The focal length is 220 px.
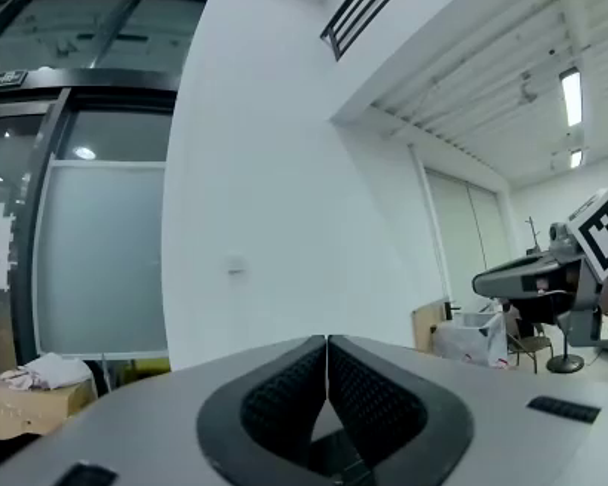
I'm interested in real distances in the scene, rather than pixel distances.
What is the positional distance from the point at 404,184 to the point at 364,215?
0.740 m

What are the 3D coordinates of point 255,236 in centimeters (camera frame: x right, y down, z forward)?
(-27.9, -3.7, 127.6)

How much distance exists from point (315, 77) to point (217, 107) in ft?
3.458

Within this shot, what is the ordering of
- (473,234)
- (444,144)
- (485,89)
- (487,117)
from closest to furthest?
(485,89) → (487,117) → (444,144) → (473,234)

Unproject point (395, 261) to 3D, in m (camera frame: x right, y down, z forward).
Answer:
(0.758, 0.164, 1.763)

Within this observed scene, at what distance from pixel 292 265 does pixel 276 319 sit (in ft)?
1.071

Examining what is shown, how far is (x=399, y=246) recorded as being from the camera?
182.5 cm

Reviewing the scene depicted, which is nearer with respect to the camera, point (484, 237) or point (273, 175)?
point (273, 175)

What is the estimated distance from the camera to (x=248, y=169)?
4.334ft

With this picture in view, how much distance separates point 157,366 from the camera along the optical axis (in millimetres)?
1265

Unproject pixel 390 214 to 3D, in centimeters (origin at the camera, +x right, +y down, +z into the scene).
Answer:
(76.4, -25.0, 185.3)

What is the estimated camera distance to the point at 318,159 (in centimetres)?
158.5

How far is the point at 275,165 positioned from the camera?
1411mm

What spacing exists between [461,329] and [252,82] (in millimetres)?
2583

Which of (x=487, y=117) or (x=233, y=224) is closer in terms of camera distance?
(x=233, y=224)

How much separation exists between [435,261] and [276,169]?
5.873 ft

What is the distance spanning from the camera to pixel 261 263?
49.89 inches

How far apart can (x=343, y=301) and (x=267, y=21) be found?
8.957ft

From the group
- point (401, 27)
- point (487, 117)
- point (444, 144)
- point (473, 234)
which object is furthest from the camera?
point (473, 234)

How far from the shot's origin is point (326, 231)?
4.934 ft

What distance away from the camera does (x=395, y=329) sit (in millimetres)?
1624

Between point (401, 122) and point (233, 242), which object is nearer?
point (233, 242)

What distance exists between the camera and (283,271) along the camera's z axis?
131.6 cm
